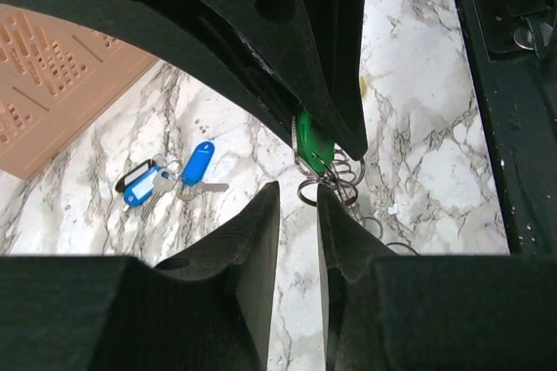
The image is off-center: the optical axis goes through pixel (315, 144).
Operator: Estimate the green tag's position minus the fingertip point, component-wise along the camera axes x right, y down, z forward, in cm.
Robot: [0.7, -1.8, -2.8]
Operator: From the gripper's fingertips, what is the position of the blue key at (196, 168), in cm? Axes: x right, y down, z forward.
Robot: [-10.6, 0.4, 21.5]
